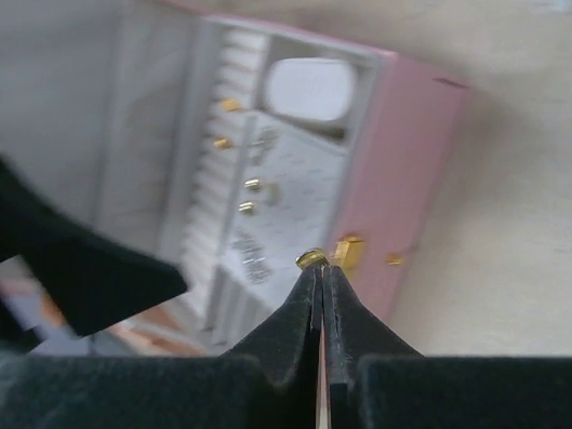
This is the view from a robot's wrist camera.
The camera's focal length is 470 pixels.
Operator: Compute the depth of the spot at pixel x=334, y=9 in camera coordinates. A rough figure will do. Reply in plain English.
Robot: From the viewpoint of this photo, the spot at pixel x=334, y=9 is 36 cm away.
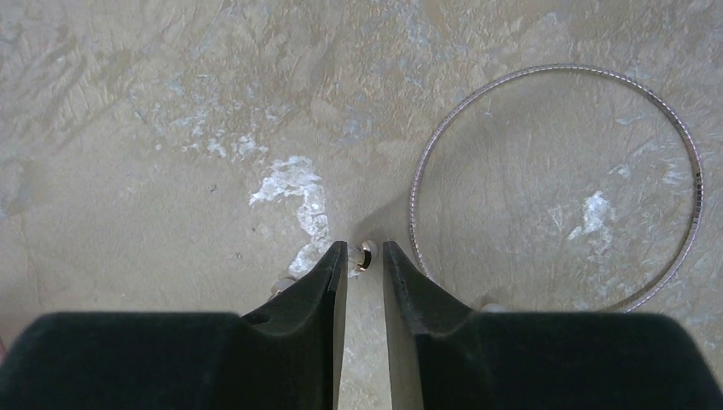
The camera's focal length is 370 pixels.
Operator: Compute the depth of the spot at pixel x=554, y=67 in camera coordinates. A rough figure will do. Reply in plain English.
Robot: From the viewpoint of this photo, the spot at pixel x=554, y=67 is 14 cm away.
